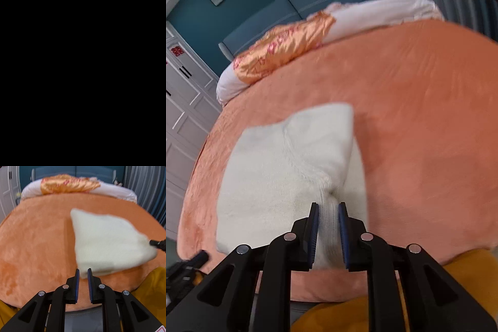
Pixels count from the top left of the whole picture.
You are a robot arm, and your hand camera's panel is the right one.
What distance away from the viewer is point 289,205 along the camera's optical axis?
0.515 ft

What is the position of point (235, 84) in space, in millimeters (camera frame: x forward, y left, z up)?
(866, 700, 590)

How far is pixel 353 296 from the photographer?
0.434ft

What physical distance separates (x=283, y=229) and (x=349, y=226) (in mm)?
85

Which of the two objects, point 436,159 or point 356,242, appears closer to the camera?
point 356,242

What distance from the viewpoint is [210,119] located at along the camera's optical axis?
1.40m

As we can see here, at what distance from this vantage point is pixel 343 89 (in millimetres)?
346

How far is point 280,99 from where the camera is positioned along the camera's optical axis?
484 millimetres

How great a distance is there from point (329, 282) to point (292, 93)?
19.87 inches

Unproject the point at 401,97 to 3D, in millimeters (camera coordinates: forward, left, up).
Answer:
(256, -132, 129)

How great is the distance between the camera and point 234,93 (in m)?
0.93

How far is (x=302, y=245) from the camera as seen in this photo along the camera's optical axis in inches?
2.98

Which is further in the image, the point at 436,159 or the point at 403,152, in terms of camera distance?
the point at 403,152

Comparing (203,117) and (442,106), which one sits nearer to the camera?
(442,106)

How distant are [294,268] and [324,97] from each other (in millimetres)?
368

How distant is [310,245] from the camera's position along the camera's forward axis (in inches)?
3.00

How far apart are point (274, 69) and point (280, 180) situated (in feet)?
3.16
